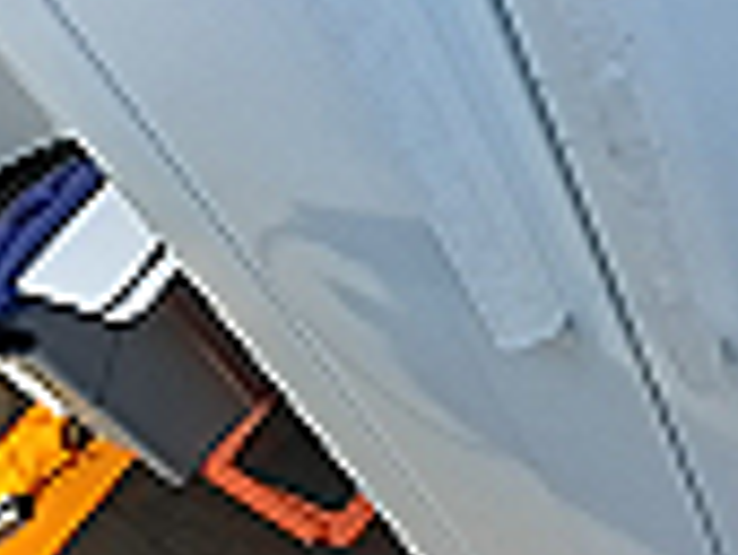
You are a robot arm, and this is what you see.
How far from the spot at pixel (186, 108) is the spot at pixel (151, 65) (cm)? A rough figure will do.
3 centimeters.
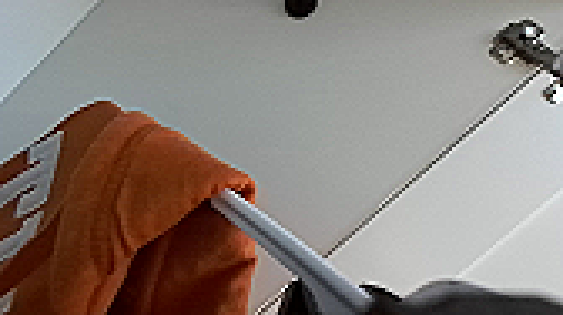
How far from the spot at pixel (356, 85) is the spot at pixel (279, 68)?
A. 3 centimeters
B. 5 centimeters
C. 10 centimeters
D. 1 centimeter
C.
